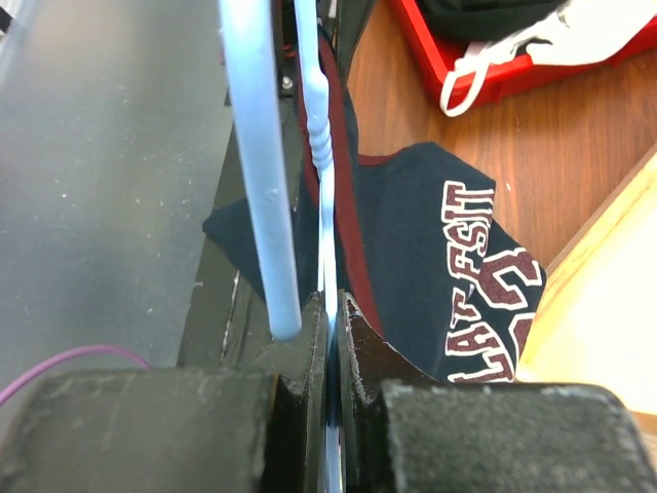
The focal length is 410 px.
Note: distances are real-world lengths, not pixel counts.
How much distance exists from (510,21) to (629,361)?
36.4 centimetres

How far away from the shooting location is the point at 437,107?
1.610 ft

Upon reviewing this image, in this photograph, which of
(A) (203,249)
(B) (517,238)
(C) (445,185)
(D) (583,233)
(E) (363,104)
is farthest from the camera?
(E) (363,104)

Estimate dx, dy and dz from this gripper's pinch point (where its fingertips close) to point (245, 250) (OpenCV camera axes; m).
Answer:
(-0.098, -0.021, 0.291)

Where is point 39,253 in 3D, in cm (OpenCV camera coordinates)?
(-36.9, 0.0, 49.6)

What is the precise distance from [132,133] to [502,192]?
470mm

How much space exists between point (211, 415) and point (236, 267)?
429 mm

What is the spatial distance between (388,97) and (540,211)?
0.743 feet

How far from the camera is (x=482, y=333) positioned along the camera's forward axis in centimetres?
30.4

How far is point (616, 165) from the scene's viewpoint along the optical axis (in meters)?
0.44

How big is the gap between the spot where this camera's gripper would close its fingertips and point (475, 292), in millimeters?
218

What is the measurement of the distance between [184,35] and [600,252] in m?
0.59

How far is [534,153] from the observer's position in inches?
18.04

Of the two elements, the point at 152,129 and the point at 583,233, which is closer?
the point at 583,233

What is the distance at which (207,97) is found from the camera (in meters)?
0.53

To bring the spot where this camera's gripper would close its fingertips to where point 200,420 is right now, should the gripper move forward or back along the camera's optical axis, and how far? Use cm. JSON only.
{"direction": "back", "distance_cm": 11.8}

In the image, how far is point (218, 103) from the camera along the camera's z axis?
52.5cm

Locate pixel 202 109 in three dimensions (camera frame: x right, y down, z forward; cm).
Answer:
(-17.5, -18.8, 52.5)

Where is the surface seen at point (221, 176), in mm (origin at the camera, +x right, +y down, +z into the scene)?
(-142, -94, 495)

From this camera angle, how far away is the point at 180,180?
1.640ft

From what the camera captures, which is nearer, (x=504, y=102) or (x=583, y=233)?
(x=583, y=233)

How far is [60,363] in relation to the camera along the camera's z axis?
0.45 metres

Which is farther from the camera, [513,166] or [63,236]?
[63,236]

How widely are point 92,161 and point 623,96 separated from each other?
65.9 centimetres

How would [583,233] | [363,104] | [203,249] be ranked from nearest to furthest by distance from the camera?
[583,233] < [203,249] < [363,104]

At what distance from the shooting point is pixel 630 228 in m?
0.41

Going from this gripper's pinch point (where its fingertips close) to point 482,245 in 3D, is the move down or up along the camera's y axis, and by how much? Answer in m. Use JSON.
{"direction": "up", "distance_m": 0.024}
